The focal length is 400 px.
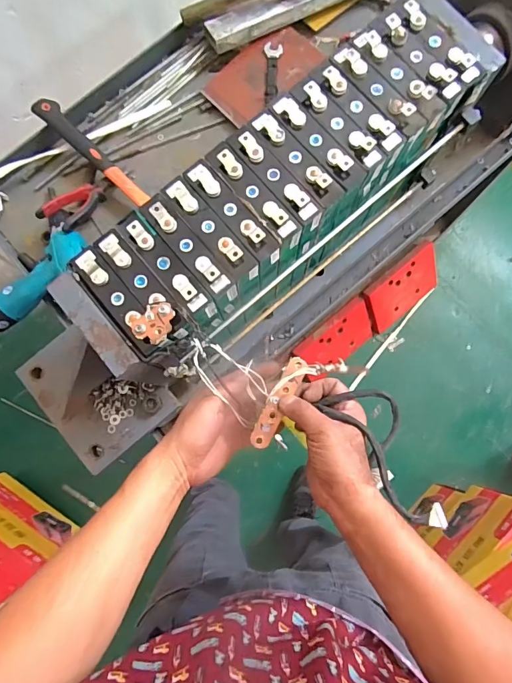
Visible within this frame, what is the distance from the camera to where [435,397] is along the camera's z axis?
1383 mm

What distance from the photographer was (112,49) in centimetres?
120.6

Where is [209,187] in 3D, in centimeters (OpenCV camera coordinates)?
(-5.1, -16.8, 44.5)

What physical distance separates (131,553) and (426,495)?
1180mm

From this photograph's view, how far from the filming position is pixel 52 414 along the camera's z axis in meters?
0.593

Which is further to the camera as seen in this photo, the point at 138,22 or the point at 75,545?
the point at 138,22

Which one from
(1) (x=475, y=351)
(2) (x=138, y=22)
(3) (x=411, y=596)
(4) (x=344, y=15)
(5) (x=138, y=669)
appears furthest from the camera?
(1) (x=475, y=351)

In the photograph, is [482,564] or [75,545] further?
[482,564]

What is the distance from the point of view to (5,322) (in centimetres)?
66.7

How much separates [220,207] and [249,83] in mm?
483

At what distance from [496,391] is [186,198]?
4.265ft

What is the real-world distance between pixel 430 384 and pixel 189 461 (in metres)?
1.178

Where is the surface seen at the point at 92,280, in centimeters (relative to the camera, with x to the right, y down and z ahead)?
(-17.2, -6.4, 42.8)

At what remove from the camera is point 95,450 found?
0.597 metres

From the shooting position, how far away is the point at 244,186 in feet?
1.469

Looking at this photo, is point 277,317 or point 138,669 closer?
point 138,669

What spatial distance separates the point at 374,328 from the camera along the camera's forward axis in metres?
1.357

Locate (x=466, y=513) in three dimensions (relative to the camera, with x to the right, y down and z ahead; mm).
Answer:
(532, 435, 1011)

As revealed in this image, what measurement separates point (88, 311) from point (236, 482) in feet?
3.315

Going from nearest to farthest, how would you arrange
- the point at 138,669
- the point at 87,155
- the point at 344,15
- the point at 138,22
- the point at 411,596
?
the point at 138,669 < the point at 411,596 < the point at 87,155 < the point at 344,15 < the point at 138,22

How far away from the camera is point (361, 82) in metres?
0.466

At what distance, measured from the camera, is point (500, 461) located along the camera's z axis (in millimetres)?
1315

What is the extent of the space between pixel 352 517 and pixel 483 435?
117.0 centimetres
